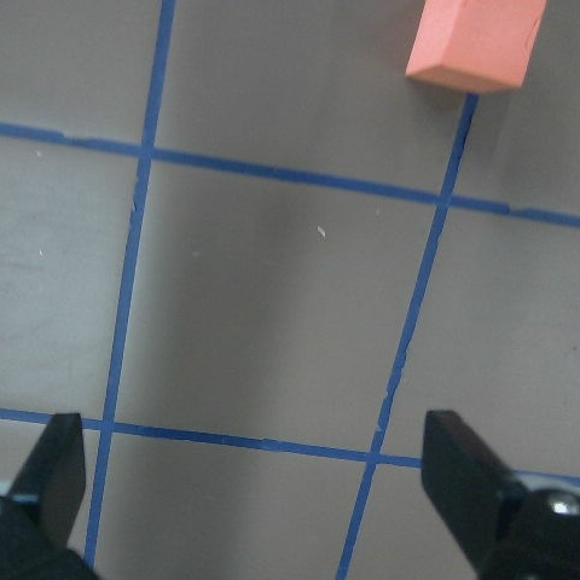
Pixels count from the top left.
In the plane perpendicular to the gripper's axis, the tool must move to align with the orange block by 0.155 m right and 0.151 m up.
The orange block lies at roughly 0.369 m from the camera.
